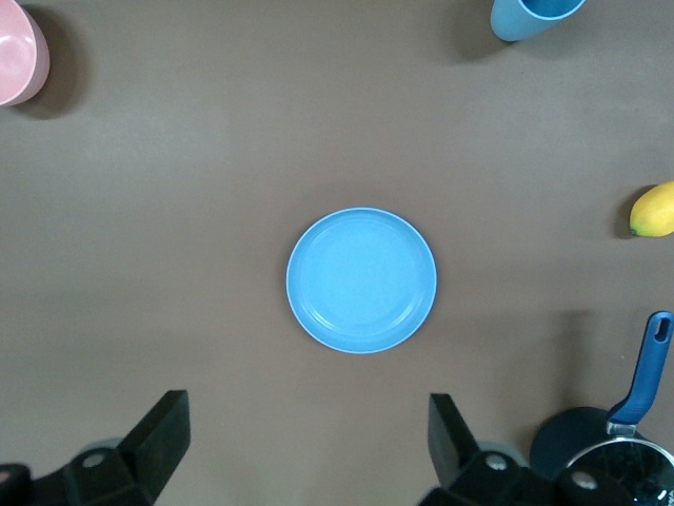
depth of the blue plate seen at column 361, row 279: 21.9 inches.
measured depth of pixel column 44, row 259: 22.1 inches.
camera depth of pixel column 555, row 308: 22.3 inches.
pixel column 562, row 283 camera depth: 22.0 inches.
